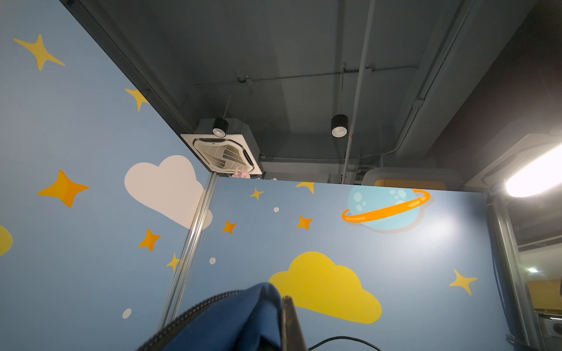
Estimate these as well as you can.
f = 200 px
Would you say pixel (412, 94) is behind pixel (309, 107), depth-wise, from the camera's view?
=> nope
Would you say pixel (90, 319) is behind pixel (352, 212), depth-wise, from the camera's view?
=> nope
Would you say pixel (345, 81) is behind pixel (123, 169), depth-wise, from the camera's view?
=> yep
